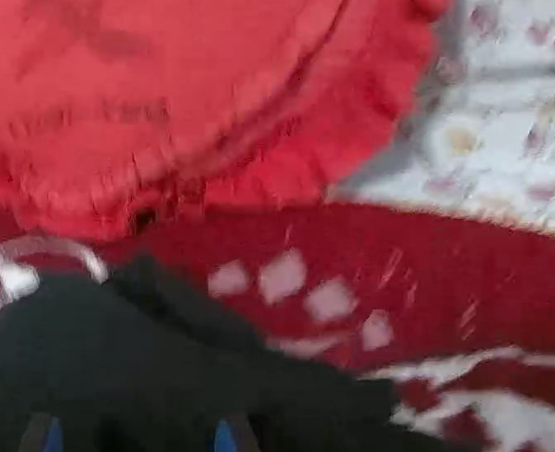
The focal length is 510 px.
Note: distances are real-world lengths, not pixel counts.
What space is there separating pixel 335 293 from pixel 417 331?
1.67 inches

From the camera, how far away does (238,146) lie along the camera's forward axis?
12.02 inches

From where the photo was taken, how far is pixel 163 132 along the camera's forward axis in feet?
0.979

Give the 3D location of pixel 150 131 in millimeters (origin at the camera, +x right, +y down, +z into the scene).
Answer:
(-75, -58, 300)

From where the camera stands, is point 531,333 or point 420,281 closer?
point 531,333

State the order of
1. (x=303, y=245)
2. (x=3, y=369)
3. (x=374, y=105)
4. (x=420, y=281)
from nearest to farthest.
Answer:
(x=3, y=369) → (x=420, y=281) → (x=303, y=245) → (x=374, y=105)

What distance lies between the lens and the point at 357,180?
354 millimetres

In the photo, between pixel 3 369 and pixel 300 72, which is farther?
pixel 300 72

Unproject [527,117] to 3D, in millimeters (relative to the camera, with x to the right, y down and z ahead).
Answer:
(202, -88, 362)

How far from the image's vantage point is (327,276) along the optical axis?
246 mm

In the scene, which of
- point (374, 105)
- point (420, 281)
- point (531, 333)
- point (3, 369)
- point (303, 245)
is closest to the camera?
point (3, 369)

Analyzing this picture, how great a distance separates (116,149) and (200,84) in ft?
0.221

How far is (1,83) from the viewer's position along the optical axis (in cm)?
32.9

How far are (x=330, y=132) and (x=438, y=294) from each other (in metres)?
0.124

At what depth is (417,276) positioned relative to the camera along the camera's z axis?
9.53 inches

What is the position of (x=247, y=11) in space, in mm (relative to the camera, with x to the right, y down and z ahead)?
(-11, -129, 287)

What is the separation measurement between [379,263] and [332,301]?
0.035 m

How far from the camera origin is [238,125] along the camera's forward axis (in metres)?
0.295

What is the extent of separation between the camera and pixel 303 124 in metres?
0.310

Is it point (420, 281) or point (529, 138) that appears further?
point (529, 138)

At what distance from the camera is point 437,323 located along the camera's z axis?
22.0 cm

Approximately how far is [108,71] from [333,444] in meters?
0.255

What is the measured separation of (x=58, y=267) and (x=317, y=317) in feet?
0.505
